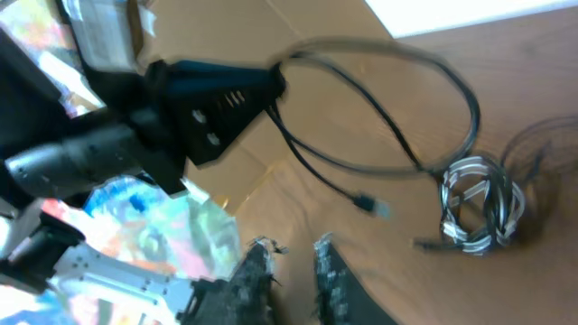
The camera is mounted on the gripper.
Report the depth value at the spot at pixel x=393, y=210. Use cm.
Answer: about 48.7 centimetres
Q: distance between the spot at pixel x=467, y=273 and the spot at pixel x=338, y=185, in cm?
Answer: about 34.0 centimetres
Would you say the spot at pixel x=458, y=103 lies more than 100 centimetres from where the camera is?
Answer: no
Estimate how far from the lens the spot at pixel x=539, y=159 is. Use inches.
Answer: about 14.1 inches
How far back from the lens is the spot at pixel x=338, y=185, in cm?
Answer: about 65.6 centimetres
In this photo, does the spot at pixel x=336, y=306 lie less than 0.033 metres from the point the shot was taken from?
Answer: no
